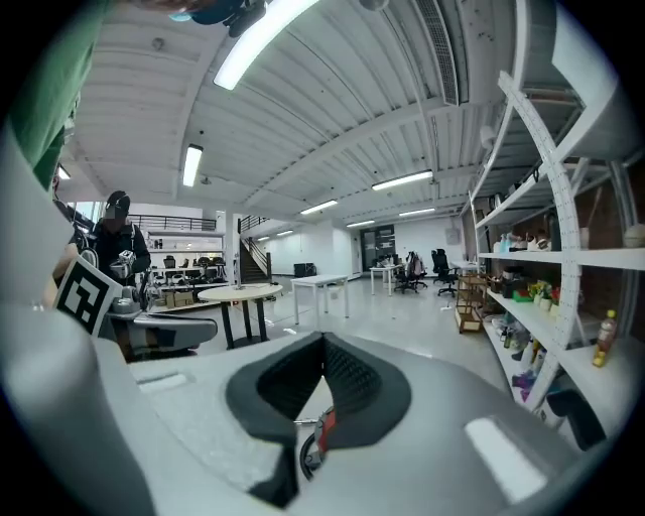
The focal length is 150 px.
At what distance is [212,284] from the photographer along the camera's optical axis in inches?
120.82

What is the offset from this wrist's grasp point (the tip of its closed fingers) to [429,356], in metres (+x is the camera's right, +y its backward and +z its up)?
(1.090, -1.110, -0.960)

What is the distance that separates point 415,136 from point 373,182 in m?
1.60

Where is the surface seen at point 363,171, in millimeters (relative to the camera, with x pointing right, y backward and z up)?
(831, -2943, 1831)

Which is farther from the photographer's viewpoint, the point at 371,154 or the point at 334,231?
the point at 334,231

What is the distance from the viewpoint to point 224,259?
11.981 feet

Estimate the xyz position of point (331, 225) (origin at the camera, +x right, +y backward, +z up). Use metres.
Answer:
(0.245, -5.402, 1.169)

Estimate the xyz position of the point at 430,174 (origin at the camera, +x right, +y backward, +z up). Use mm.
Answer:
(1905, -2201, 1484)

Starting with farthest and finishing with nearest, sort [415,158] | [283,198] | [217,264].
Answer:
[283,198] > [217,264] > [415,158]

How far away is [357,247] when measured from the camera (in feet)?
20.15

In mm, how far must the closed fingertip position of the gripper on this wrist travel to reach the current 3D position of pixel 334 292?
4023

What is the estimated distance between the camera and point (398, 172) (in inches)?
114.06

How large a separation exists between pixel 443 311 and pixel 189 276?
5516 millimetres

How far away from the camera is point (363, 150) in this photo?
2288mm

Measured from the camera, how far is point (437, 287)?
13.194 ft

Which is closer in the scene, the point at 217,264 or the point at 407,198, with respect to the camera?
the point at 217,264

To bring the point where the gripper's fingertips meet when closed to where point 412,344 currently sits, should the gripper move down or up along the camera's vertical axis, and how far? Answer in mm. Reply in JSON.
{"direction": "down", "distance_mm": 963}

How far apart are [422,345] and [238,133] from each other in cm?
364.4

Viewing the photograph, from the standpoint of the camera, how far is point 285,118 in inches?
60.49

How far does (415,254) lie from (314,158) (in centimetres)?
350.0

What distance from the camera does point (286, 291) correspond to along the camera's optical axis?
16.390ft

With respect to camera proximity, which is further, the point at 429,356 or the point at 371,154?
the point at 371,154

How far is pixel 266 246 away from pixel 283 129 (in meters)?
5.14

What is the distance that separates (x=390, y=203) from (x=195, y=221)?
31.868ft

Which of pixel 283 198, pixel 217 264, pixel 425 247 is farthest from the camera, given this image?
pixel 425 247

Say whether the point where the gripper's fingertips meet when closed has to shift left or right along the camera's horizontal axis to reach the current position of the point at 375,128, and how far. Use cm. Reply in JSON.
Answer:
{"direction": "right", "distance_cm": 66.4}

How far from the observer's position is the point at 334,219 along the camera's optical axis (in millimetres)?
5556
